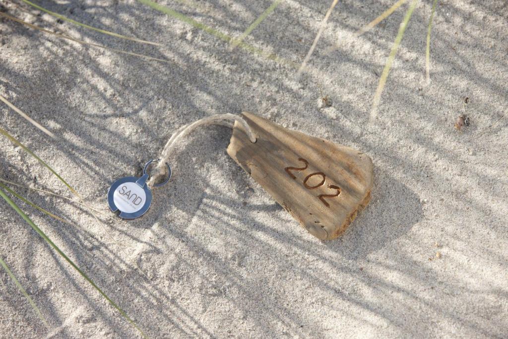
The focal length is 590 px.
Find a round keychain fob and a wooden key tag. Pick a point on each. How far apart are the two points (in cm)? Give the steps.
Round keychain fob: at (132, 194), depth ≈ 37.7 cm
Wooden key tag: at (304, 174), depth ≈ 37.3 cm
Offset across the image ≈ 11.1 cm
Depth offset = 37.7 − 37.3 = 0.4 cm
Total distance = √(offset across the image² + depth offset²) = √(11.1² + 0.4²) = 11.1 cm
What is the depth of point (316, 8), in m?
0.385
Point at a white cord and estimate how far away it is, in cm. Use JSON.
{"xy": [186, 131], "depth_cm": 36.7}
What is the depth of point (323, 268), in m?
0.379
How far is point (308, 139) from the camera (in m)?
0.372
